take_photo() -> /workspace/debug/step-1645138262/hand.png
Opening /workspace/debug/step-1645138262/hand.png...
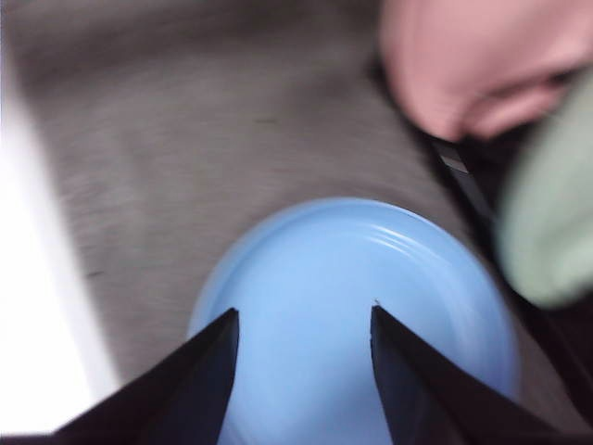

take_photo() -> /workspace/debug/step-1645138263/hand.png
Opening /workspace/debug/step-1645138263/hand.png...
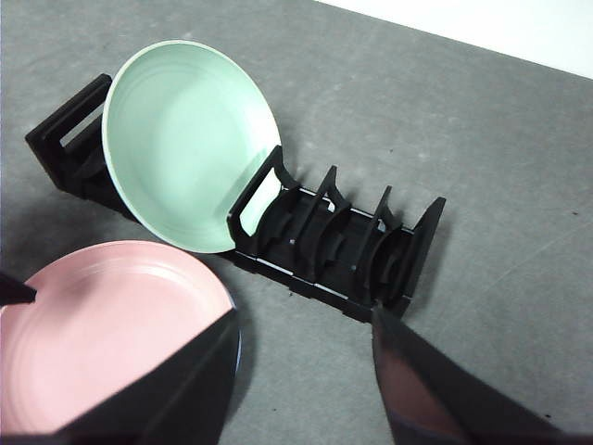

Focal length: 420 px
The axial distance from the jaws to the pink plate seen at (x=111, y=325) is 21.8 centimeters.
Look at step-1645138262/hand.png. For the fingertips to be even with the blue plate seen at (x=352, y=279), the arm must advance 14.0 centimeters.
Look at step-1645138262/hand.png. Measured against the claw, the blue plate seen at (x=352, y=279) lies right.
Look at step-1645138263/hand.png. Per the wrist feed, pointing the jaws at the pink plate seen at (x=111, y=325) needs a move down.
